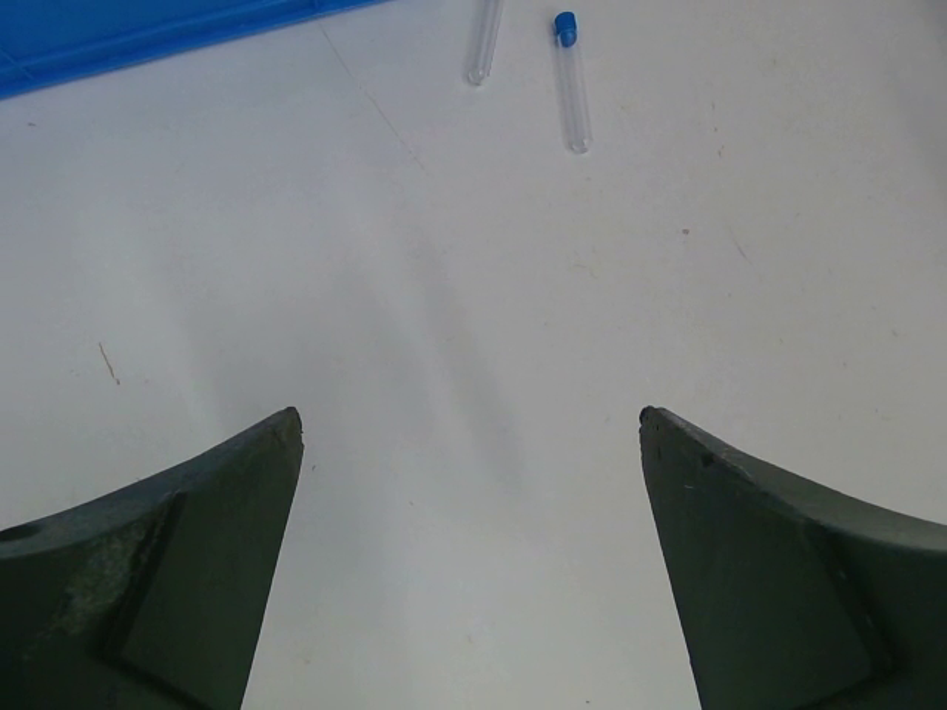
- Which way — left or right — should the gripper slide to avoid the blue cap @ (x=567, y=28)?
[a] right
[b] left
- b
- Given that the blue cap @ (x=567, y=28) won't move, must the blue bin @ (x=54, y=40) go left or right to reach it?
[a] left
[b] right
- b
